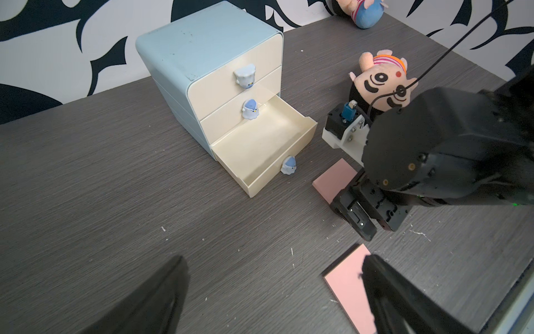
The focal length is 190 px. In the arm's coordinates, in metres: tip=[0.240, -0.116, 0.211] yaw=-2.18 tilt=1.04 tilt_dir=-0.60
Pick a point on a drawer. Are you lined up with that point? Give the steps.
Drawer: pixel (215, 88)
Going straight down, the gripper lands at: (271, 281)
Offset right in the picture ~ -0.073 m
Offset up in the picture ~ 0.197 m
Picture right, in the arm's axes = (cos(yaw), sin(yaw)) = (cos(-2.18), sin(-2.18)) = (-0.572, -0.820)
Picture up, in the arm's axes = (-sin(yaw), cos(yaw)) = (0.820, -0.572)
Move = offset right * picture right + offset up * picture up = -0.073 * (-0.572, -0.820) + 0.197 * (0.820, -0.572) = (0.203, -0.053) m
Goal = tip + move = (0.240, -0.116) + (0.203, -0.053) = (0.443, -0.169) m
Length of the move = sqrt(0.203**2 + (-0.053)**2) = 0.210 m
Lined up (within 0.02 m)? 0.210 >= 0.02, so no
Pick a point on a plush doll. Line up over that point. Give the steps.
Plush doll: pixel (382, 78)
Going straight down, the gripper lands at: (271, 281)
Offset right in the picture ~ 0.205 m
Offset up in the picture ~ 0.299 m
Picture right, in the arm's axes = (cos(yaw), sin(yaw)) = (cos(-2.18), sin(-2.18)) = (-0.572, -0.820)
Picture up, in the arm's axes = (-sin(yaw), cos(yaw)) = (0.820, -0.572)
Move = offset right * picture right + offset up * picture up = 0.205 * (-0.572, -0.820) + 0.299 * (0.820, -0.572) = (0.128, -0.339) m
Goal = tip + move = (0.240, -0.116) + (0.128, -0.339) = (0.368, -0.455) m
Length of the move = sqrt(0.128**2 + (-0.339)**2) = 0.362 m
Lined up before moving (within 0.02 m)? 0.362 >= 0.02, so no
